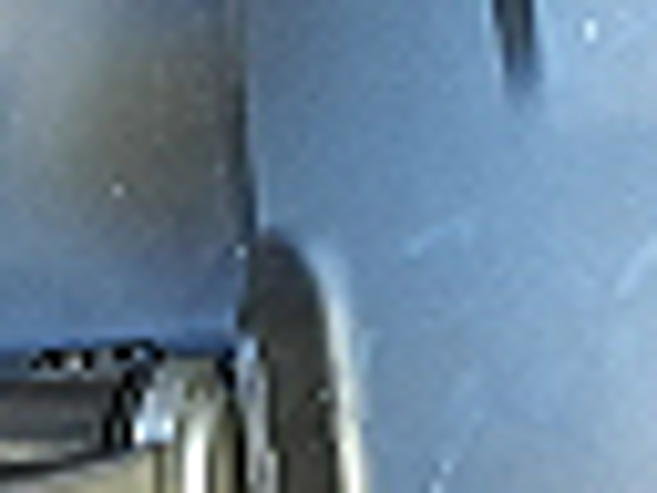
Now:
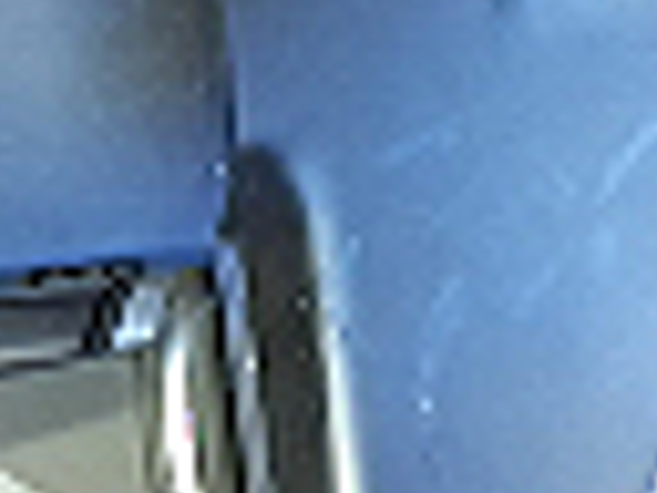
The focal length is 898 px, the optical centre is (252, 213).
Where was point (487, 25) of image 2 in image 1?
[506, 119]
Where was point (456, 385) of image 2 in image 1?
[475, 482]
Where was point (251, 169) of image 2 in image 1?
[271, 259]
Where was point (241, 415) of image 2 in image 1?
out of view
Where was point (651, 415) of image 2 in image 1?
out of view
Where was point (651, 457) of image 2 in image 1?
out of view
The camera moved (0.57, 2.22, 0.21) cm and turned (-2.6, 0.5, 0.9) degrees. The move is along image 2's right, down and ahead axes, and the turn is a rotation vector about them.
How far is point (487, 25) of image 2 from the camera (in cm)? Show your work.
Match in image 1: (506, 119)
Lens distortion: small
With the camera's turn undone = (506, 119) rotated by (2.6, -0.5, -0.9) degrees = (497, 74)
Shift in y = 74 - 25 = 49 px
Pixels from centre = 74 - 213 = -139 px
Depth = (focal length * move down - pixels from centre * move ahead) / shift = (898 * 2.22 - (-139) * 0.21) / 49 = (1993.56 - (-29.19)) / 49 = 2022.75 / 49 = 41.3 cm
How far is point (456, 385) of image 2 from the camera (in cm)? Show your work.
Match in image 1: (475, 482)
Lens distortion: small
With the camera's turn undone = (475, 482) rotated by (2.6, -0.5, -0.9) degrees = (468, 434)
Shift in y = 434 - 385 = 49 px
Pixels from centre = 434 - 213 = 221 px
Depth = (focal length * move down - pixels from centre * move ahead) / shift = (898 * 2.22 - 221 * 0.21) / 49 = (1993.56 - 46.41) / 49 = 1947.15 / 49 = 39.7 cm
